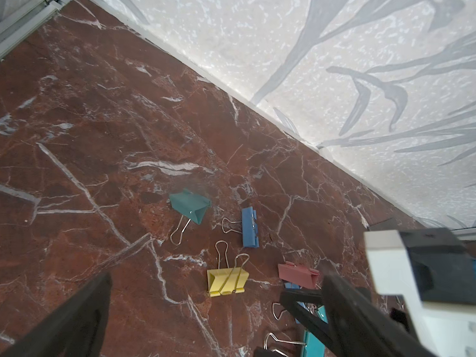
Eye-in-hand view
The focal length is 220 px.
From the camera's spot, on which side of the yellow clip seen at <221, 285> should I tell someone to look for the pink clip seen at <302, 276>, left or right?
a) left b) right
b)
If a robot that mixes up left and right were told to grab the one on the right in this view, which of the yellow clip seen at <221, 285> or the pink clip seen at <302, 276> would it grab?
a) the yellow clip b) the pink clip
a)
